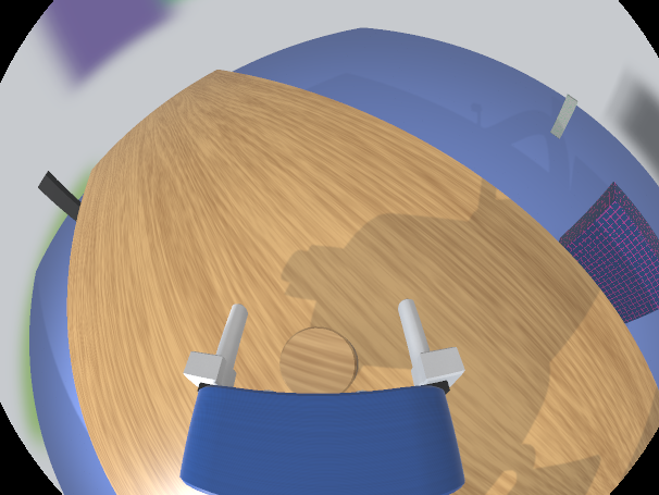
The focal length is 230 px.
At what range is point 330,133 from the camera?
0.776ft

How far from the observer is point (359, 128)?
23.3cm

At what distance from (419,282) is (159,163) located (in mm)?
404

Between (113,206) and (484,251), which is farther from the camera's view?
(113,206)

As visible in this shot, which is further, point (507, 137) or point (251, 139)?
point (507, 137)

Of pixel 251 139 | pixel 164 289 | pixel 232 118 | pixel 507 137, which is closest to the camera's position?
pixel 164 289

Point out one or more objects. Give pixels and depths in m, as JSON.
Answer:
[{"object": "cylinder", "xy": [319, 361], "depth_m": 0.112}]

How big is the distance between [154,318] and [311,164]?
21.1 cm

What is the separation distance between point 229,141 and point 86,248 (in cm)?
32.8

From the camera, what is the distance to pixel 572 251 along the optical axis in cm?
68.5

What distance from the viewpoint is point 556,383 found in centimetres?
8.8

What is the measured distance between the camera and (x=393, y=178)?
0.628 ft

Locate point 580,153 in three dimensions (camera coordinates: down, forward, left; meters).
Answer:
(-0.854, 1.090, -2.319)

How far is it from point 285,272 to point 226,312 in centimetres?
5.6

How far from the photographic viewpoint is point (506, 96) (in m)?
1.56

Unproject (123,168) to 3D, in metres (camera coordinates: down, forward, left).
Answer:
(-0.167, 0.339, 0.448)

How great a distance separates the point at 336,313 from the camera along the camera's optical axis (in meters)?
0.15

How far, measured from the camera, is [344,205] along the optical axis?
0.19 meters
